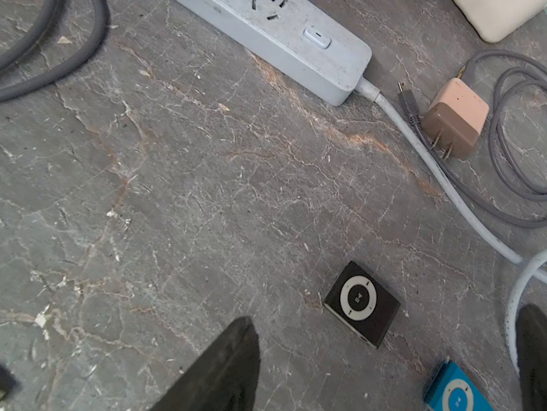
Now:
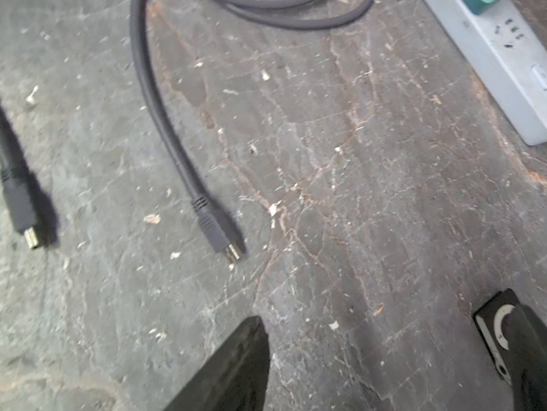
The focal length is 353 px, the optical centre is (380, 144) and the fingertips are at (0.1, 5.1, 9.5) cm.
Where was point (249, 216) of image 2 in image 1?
[8, 343]
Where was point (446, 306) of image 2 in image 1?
[293, 309]
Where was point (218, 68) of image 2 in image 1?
out of view
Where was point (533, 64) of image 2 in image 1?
[304, 27]
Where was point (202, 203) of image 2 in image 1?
out of view
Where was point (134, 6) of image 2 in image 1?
out of view
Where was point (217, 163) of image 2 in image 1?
out of view
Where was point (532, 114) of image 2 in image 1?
[320, 78]
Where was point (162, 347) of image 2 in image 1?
out of view
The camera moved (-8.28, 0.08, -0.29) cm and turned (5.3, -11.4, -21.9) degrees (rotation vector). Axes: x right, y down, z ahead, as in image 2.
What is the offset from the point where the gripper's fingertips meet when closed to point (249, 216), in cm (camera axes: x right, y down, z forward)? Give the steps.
In image 1: (8, 343)
Lens distortion: small
Corrected for the turn = (8, 343) rotated by (-5.3, 11.4, 21.9) degrees = (79, 225)
Disparity in x = 79 - 249 = -170 px
Pixels from centre = 79 - 380 = -301 px
Depth = (focal length * move right - pixels from centre * move ahead) / disparity = (353 * (-8.28) - (-301) * (-0.29)) / (-170) = (-2922.84 - 87.29) / (-170) = -3010.13 / (-170) = 17.7 cm
Right of the camera: about -6.6 cm
Down from the camera: about 3.4 cm
From the fingertips = (right, down, depth) - fingertips = (-6.6, 3.4, 17.7) - (0.1, 5.1, 9.5) = (-6.7, -1.7, 8.2) cm
Is that point where the fingertips would close? no
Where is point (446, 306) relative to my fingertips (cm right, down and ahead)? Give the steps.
In image 1: (293, 309)
Lens distortion: small
Corrected for the turn = (293, 309) rotated by (-5.3, 11.4, 21.9) degrees = (301, 309)
Disparity in x = 301 - 446 = -145 px
Pixels from centre = 301 - 380 = -79 px
Depth = (focal length * move right - pixels from centre * move ahead) / disparity = (353 * (-8.28) - (-79) * (-0.29)) / (-145) = (-2922.84 - 22.91) / (-145) = -2945.75 / (-145) = 20.3 cm
Right of the camera: about 3.8 cm
Down from the camera: about 8.7 cm
From the fingertips = (right, down, depth) - fingertips = (3.8, 8.7, 20.3) - (0.1, 5.1, 9.5) = (3.7, 3.6, 10.8) cm
Is that point where the fingertips would close? no
